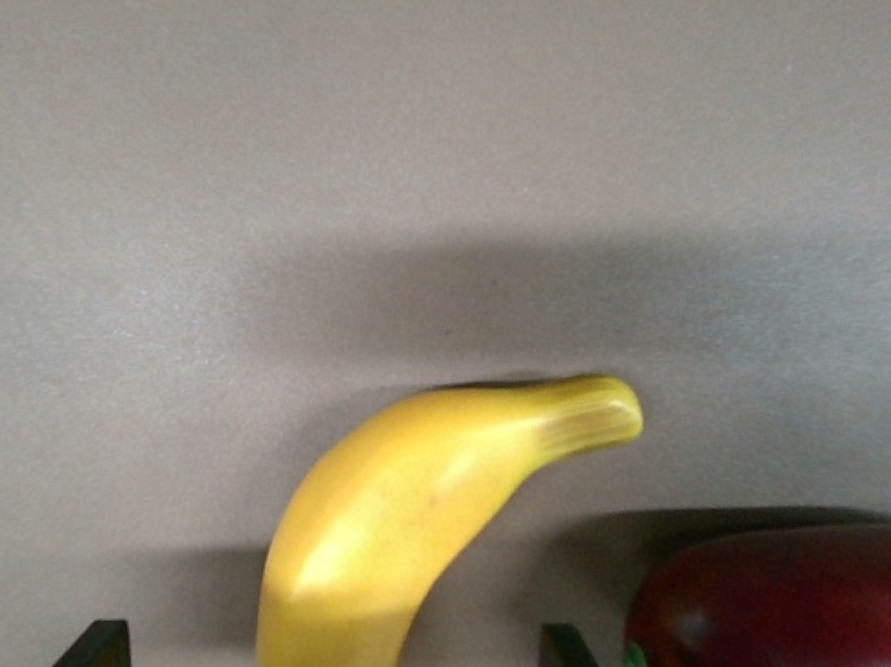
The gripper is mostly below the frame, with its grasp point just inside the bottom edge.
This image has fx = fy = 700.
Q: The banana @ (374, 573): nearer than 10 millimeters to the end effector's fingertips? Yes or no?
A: No.
